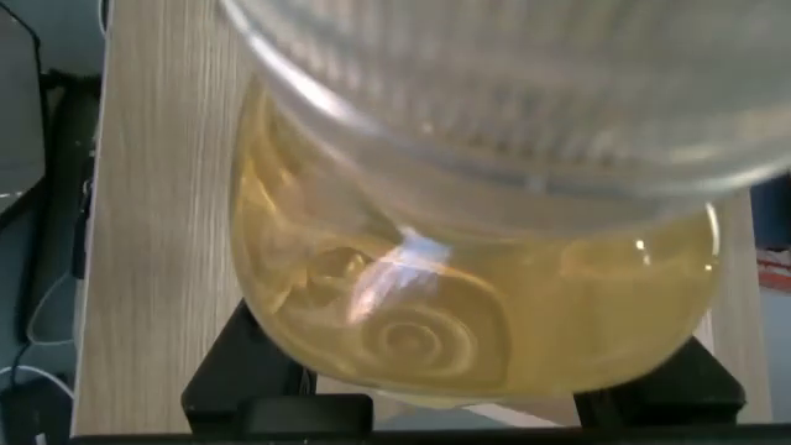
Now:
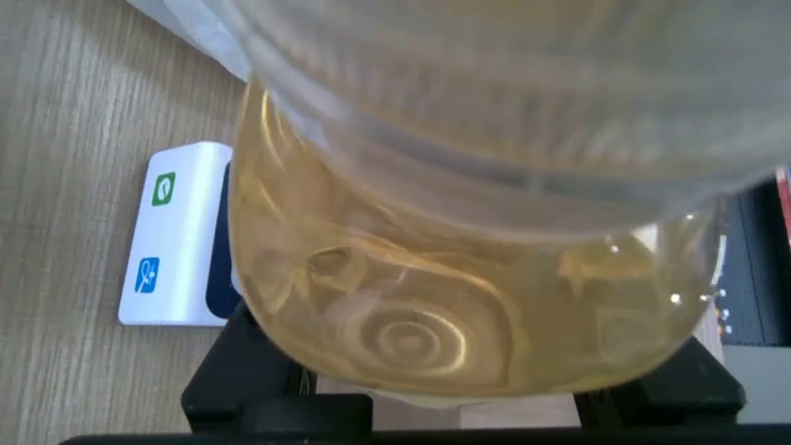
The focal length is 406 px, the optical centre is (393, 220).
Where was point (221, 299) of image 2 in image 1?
out of view
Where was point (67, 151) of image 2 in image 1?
out of view
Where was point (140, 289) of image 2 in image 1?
out of view
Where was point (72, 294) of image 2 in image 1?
out of view
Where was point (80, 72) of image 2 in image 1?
out of view
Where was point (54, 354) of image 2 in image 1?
out of view
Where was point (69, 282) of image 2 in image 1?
out of view
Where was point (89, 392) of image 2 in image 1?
[218, 18]
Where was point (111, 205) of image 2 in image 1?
out of view
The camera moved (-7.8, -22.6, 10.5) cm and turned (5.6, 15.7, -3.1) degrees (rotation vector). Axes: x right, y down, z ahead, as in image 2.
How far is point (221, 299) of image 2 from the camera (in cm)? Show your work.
Match in image 1: out of view, so can't triangulate
Depth ≈ 19.1 cm
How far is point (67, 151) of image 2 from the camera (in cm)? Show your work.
Match in image 1: out of view, so can't triangulate
Depth ≈ 19.3 cm
